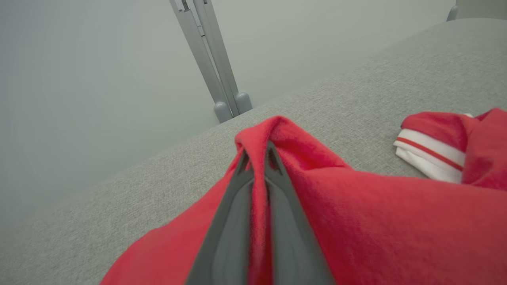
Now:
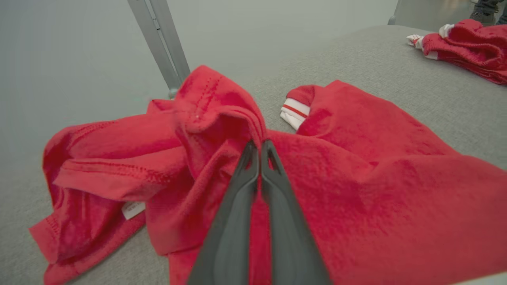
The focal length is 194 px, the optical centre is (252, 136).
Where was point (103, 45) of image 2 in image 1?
[148, 58]
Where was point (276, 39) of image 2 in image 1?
[325, 40]
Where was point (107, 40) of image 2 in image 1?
[152, 52]
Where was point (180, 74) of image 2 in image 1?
[224, 84]
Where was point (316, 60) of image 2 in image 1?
[405, 67]
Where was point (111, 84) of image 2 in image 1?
[156, 97]
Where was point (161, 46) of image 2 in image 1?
[205, 55]
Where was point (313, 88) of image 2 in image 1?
[456, 118]
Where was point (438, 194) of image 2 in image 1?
out of view
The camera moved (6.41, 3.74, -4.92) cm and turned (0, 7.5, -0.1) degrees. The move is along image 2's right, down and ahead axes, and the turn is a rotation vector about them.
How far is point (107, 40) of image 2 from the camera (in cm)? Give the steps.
Same point in image 1: (152, 52)
Lens distortion: too large to triangulate
Depth ~ 42.5 cm
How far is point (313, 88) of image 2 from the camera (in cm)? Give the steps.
Same point in image 1: (456, 118)
Lens distortion: too large to triangulate
Depth ~ 19.8 cm
